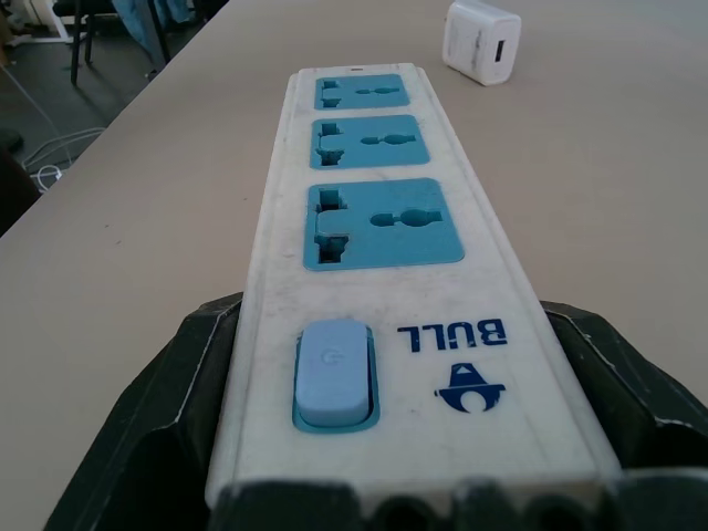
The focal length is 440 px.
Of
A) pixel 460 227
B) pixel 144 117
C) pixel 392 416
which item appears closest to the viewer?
pixel 392 416

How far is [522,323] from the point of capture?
74 millimetres

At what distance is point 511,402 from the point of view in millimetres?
63

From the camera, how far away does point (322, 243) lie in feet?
0.303

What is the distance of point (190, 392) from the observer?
0.061m

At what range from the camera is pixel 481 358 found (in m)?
0.068

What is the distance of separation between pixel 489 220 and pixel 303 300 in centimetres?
4.8

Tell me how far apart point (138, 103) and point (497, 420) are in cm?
29.3

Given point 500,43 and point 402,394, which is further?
point 500,43

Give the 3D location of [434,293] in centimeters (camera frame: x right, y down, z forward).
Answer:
(1.5, 0.5, 7.8)

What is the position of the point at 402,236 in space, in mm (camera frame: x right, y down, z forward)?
(11, -6, 91)

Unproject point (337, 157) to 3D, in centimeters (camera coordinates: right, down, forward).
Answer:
(-0.3, -3.0, 12.2)

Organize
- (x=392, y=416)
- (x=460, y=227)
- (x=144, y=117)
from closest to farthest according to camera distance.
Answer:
1. (x=392, y=416)
2. (x=460, y=227)
3. (x=144, y=117)

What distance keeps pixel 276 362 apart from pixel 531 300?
47 mm

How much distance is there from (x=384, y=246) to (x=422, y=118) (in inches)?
2.51

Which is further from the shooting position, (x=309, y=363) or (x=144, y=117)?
(x=144, y=117)

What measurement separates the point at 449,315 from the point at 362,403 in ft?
0.076

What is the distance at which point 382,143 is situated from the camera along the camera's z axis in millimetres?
122

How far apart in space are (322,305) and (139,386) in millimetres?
31

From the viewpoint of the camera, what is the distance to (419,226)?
3.95 inches

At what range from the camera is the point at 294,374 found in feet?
0.217

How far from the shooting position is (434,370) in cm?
6.7

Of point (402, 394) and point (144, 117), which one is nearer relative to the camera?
point (402, 394)
